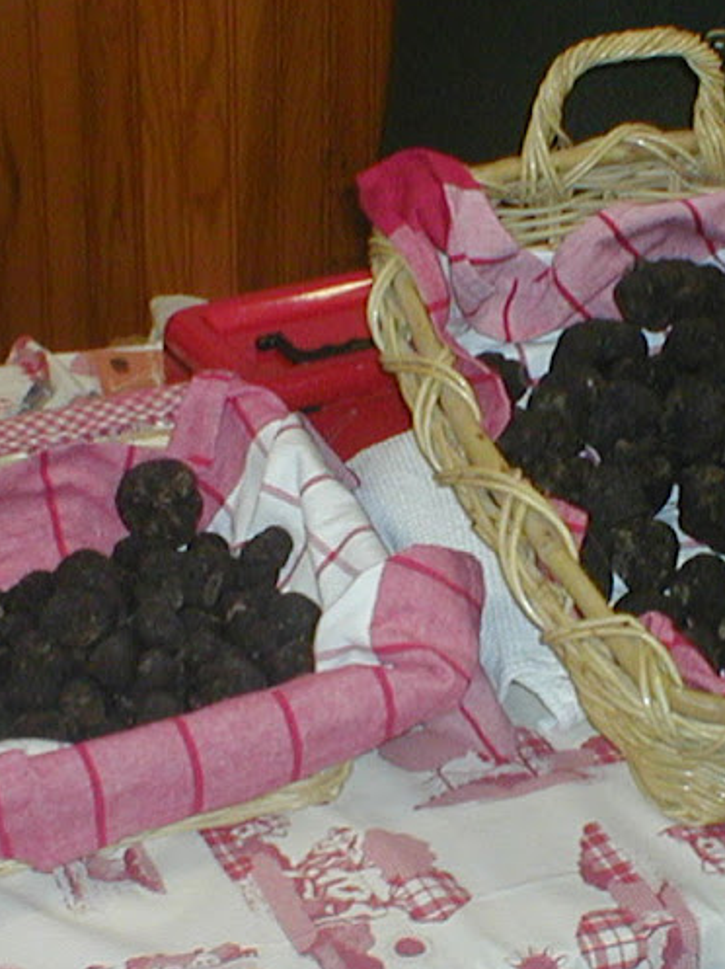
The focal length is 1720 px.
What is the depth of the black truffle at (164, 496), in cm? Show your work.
Edges: (114, 501), (203, 501)
True size: about 4.6 cm
Apparent size = 203 - 114 = 89 px
Depth = focal length * true size / apparent size = 1720 * 4.6 / 89 = 88.9 cm
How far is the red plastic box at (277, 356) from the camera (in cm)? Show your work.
Edges: (166, 354), (378, 354)
True size: about 13.9 cm
Apparent size = 378 - 166 = 212 px
Depth = focal length * true size / apparent size = 1720 * 13.9 / 212 = 112.8 cm
